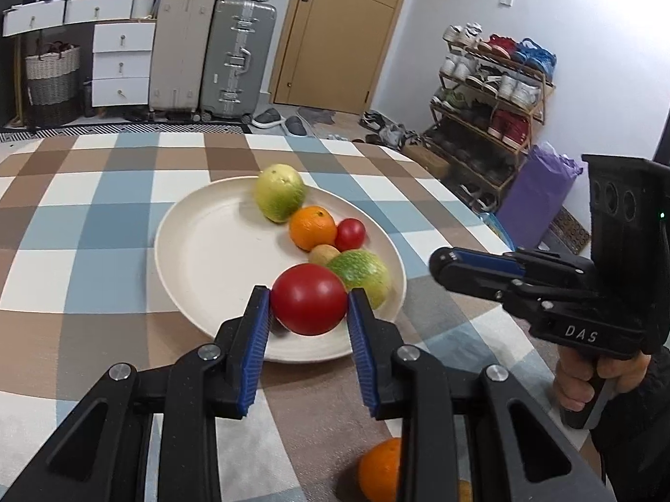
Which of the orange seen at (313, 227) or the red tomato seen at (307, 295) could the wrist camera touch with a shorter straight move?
The red tomato.
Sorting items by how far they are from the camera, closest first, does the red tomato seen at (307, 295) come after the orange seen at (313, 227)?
No.
